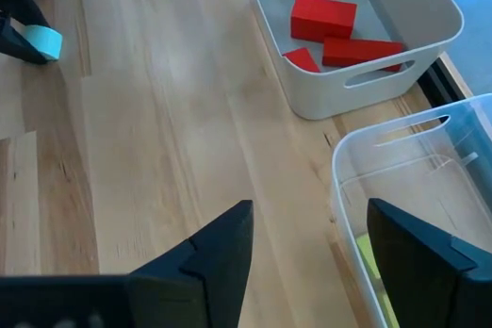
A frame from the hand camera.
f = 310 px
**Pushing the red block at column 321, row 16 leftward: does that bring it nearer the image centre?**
yes

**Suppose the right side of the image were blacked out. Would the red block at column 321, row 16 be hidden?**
yes

